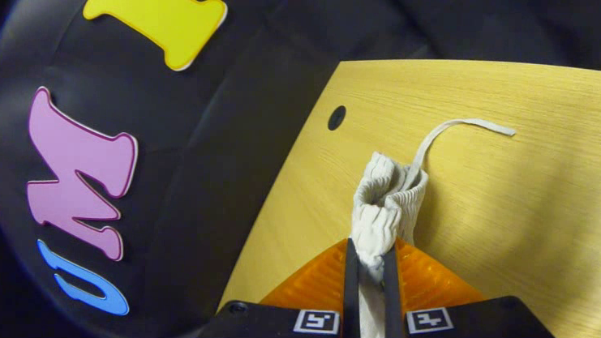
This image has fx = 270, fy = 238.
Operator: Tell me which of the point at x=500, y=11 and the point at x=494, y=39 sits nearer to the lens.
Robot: The point at x=500, y=11
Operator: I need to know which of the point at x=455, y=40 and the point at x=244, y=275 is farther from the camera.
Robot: The point at x=244, y=275
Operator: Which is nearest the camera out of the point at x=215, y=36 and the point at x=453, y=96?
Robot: The point at x=453, y=96
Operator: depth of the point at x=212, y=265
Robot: Around 65.3 centimeters
